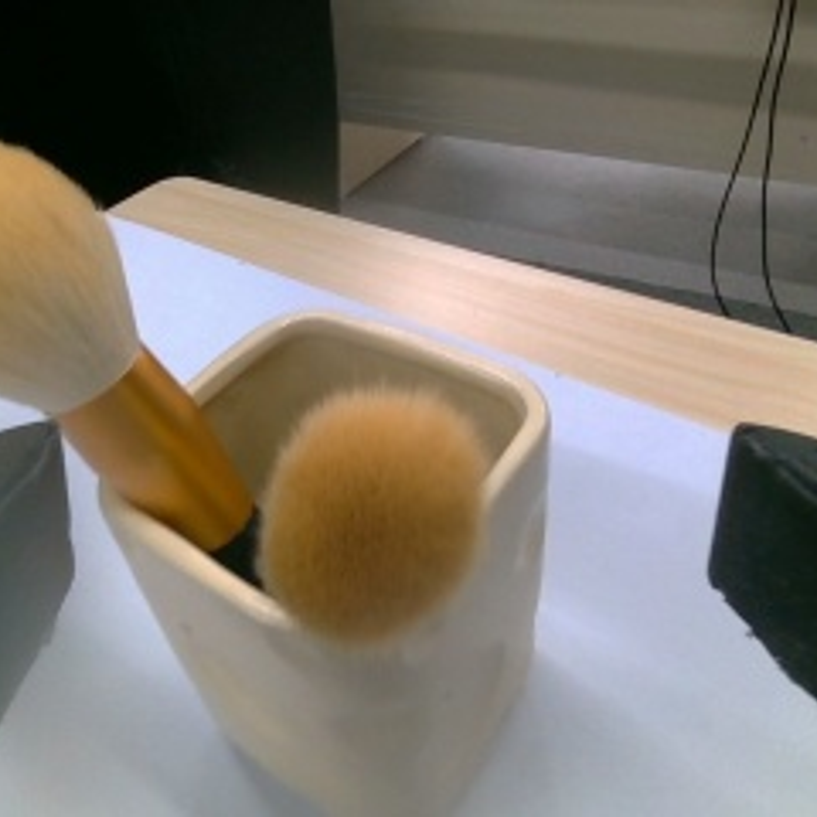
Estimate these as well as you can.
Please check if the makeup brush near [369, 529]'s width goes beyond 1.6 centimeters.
Yes
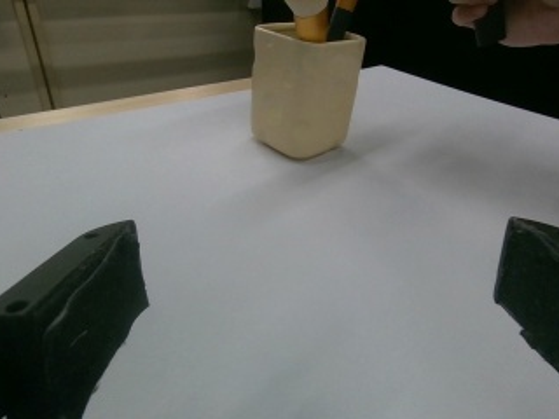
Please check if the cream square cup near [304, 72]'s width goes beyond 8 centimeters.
Yes
